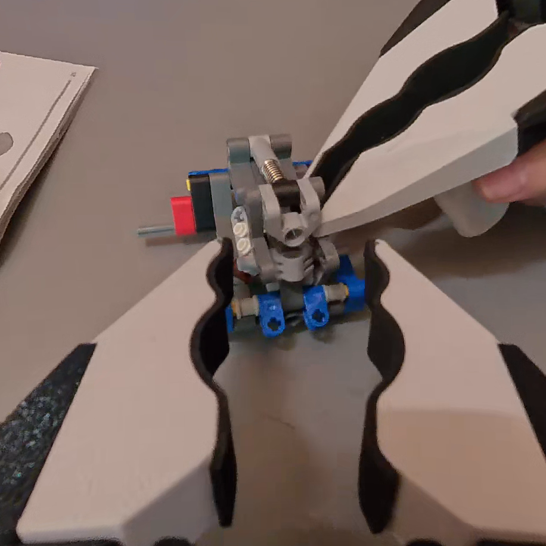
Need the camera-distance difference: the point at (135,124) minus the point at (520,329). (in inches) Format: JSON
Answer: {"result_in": 1.9}
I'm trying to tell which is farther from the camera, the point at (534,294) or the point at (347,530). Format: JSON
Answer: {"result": "point at (534,294)"}
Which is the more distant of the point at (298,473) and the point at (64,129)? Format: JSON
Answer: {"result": "point at (64,129)"}
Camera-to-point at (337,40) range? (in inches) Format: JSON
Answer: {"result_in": 11.9}
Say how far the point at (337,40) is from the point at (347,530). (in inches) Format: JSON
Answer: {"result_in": 10.8}
